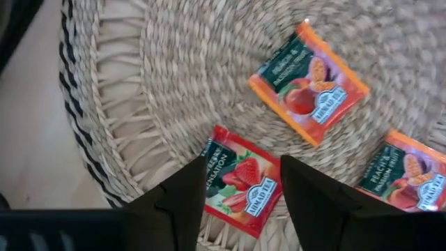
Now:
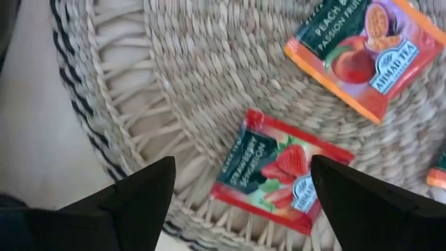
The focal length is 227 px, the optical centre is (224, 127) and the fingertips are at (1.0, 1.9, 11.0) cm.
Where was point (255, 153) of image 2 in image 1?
[218, 162]
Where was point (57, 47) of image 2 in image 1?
[61, 55]
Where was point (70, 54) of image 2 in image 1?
[71, 62]
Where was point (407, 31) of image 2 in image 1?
[338, 80]
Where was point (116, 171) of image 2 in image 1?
[95, 167]
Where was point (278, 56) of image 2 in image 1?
[243, 86]
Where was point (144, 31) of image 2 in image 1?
[138, 53]
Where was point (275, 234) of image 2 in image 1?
[230, 236]
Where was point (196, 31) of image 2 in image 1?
[181, 58]
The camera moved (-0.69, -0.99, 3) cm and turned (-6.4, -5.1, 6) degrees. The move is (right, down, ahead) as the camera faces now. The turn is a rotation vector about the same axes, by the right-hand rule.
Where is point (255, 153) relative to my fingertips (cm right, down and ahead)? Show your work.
Same point in image 1: (218, 162)
Lens distortion: small
With the camera's turn undone = (218, 162) rotated by (6.4, 5.1, -6) degrees = (241, 136)
Parallax in y = 136 - 153 = -17 px
Pixels from centre = 136 - 127 = 9 px
Depth = (focal length * move down - pixels from centre * move ahead) / parallax = (227 * (-0.99) - 9 * 3) / (-17) = (-224.73 - 27) / (-17) = -251.73 / (-17) = 14.8 cm
Right of the camera = (x - centre x) * depth / focal length = (255 - 224) * 14.8 / 227 = 2.0 cm
Down from the camera = (y - centre y) * depth / focal length = (153 - 127) * 14.8 / 227 = 1.7 cm
Offset = (right, down, depth) - fingertips = (2.0, 1.7, 14.8) - (1.0, 1.9, 11.0) = (1.0, -0.2, 3.8) cm
Between the fingers? no
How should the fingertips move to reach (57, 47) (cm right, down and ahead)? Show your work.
Same point in image 1: (61, 55)
Lens distortion: small
With the camera's turn undone = (61, 55) rotated by (6.4, 5.1, -6) degrees = (77, 48)
Parallax in x = 77 - 57 = 20 px
Pixels from centre = 77 - 224 = -147 px
Depth = (focal length * move right - pixels from centre * move ahead) / parallax = (227 * (-0.69) - (-147) * 3) / 20 = (-156.63 - (-441)) / 20 = 284.37 / 20 = 14.2 cm
Right of the camera ~ -10.6 cm
Down from the camera ~ -5.1 cm
Offset = (right, down, depth) - fingertips = (-10.6, -5.1, 14.2) - (1.0, 1.9, 11.0) = (-11.6, -7.0, 3.2) cm
Between the fingers? no
